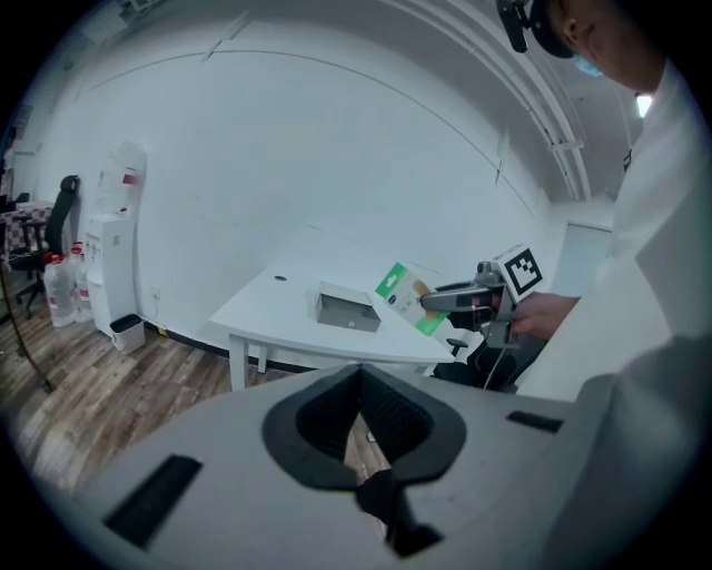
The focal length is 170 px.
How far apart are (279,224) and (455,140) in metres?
1.281

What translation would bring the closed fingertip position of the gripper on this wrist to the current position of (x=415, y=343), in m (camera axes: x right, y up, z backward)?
(0.225, -0.184, -0.519)

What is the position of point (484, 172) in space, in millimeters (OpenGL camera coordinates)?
(969, 852, -951)

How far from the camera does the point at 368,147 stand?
31.10 inches

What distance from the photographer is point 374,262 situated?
0.999 meters

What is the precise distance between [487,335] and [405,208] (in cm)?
89.5

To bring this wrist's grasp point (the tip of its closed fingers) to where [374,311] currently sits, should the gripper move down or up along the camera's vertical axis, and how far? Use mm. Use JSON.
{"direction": "down", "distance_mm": 58}

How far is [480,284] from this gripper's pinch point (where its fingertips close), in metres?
0.236

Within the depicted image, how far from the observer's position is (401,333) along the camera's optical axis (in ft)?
2.210

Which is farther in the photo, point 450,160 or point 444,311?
point 450,160

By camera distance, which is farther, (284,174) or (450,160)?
(450,160)

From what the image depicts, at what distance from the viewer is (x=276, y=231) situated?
83.3 centimetres

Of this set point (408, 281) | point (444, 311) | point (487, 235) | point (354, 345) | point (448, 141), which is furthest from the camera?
point (487, 235)

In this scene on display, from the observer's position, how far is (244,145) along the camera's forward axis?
645 mm

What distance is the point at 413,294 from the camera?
0.274 meters

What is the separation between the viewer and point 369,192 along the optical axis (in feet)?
2.854

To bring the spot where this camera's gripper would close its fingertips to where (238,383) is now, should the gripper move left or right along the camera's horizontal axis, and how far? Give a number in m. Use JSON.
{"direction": "left", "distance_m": 0.410}

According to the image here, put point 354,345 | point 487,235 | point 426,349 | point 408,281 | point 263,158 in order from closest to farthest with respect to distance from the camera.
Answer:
point 408,281 → point 354,345 → point 426,349 → point 263,158 → point 487,235

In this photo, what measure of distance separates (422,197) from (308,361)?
1.332 meters

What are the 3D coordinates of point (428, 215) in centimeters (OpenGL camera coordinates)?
(45.7, 43.6, -97.6)

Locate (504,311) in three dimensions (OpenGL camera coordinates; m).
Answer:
(0.210, -0.039, -0.192)

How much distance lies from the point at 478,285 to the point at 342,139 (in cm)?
98.7

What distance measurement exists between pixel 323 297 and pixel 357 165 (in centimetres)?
73.9

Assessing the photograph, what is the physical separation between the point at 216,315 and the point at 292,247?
0.583 m

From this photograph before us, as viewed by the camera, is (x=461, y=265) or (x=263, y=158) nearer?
(x=263, y=158)

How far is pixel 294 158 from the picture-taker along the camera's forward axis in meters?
0.738

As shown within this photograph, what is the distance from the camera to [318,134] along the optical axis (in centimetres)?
71.9
